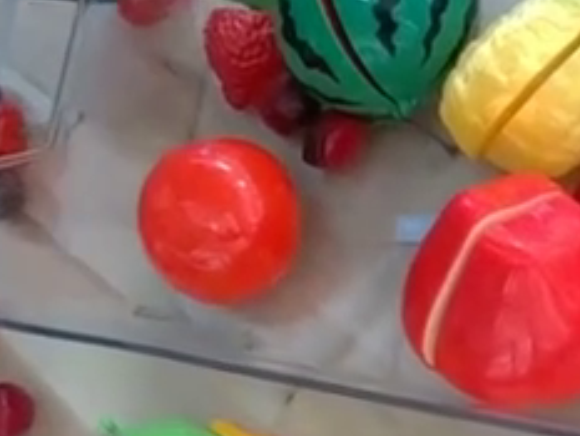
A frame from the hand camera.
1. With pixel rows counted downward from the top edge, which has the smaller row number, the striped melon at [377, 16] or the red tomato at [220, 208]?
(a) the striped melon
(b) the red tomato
(a)
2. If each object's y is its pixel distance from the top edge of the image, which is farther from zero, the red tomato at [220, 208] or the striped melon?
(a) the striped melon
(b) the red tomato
(b)
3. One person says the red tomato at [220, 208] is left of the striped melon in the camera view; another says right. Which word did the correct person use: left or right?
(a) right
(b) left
(b)
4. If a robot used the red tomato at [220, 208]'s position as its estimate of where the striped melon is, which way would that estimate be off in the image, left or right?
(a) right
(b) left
(b)
